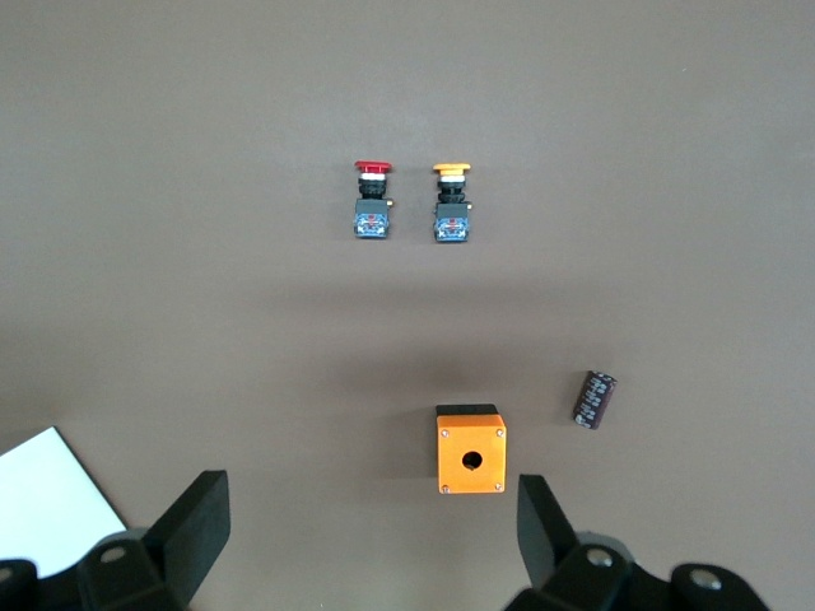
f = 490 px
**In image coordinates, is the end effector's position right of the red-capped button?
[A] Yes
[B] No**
[A] Yes

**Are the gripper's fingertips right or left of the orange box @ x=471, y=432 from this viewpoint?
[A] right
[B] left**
[B] left

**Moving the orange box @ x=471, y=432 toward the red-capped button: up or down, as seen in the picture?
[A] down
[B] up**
[B] up

